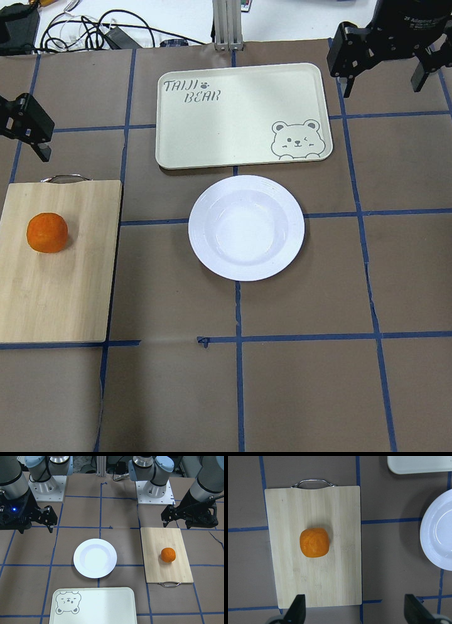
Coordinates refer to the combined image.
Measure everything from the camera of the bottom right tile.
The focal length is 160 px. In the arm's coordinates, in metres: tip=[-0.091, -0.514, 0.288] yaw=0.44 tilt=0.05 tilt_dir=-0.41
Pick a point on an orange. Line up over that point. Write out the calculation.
Orange: at (314, 542)
Going straight down, the gripper lands at: (342, 546)
Error right in the picture ≈ -0.065 m
Error up in the picture ≈ 0.023 m
Picture right, in the arm's axes = (cos(yaw), sin(yaw)) = (cos(0.44), sin(0.44)) = (0.905, 0.426)
Picture up, in the arm's axes = (-sin(yaw), cos(yaw)) = (-0.426, 0.905)
Move = error right * picture right + error up * picture up = -0.065 * (0.905, 0.426) + 0.023 * (-0.426, 0.905) = (-0.069, -0.007) m
New position = tip + move = (-0.091, -0.514) + (-0.069, -0.007) = (-0.160, -0.521) m
Length of the move = sqrt((-0.069)^2 + (-0.007)^2) = 0.069 m
Lined up already (within 0.02 m)? 0.069 >= 0.02, so no
